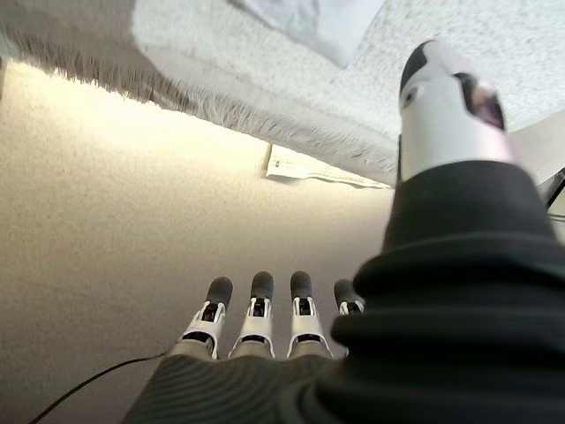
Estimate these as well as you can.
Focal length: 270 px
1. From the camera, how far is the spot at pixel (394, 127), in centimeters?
33.0 cm
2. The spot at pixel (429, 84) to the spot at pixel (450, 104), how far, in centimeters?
1.0 cm
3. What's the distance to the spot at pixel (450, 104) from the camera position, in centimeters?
6.5 cm
